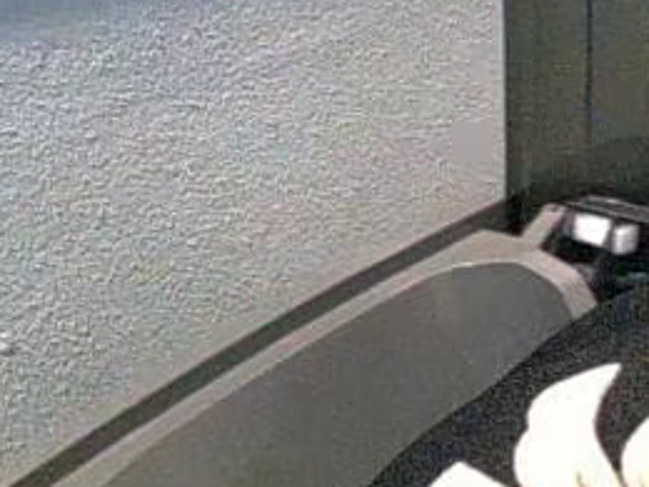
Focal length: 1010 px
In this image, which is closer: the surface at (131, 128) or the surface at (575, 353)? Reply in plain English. The surface at (575, 353), I think.
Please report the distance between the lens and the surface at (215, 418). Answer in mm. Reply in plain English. That's 335 millimetres.
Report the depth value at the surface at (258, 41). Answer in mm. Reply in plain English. I'd say 511 millimetres.
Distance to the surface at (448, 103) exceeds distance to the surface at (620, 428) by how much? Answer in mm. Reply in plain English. Just about 502 millimetres.
